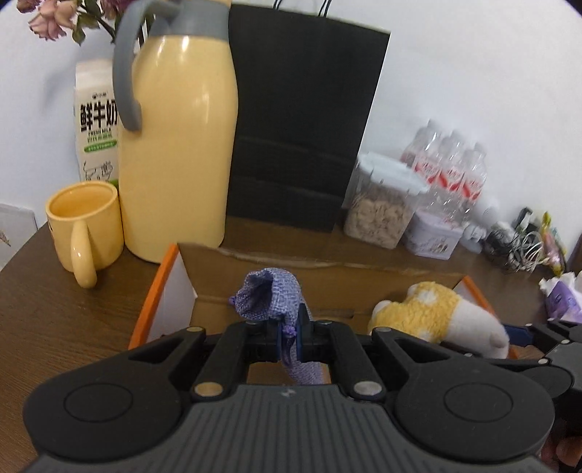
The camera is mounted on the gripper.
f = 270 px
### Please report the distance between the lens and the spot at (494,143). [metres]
0.454 metres

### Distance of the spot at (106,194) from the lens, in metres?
0.276 metres

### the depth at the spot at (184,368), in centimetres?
7.2 centimetres

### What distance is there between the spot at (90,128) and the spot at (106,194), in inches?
4.3 inches

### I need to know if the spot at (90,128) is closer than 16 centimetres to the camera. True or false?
False

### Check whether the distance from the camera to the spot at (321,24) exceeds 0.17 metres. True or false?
True

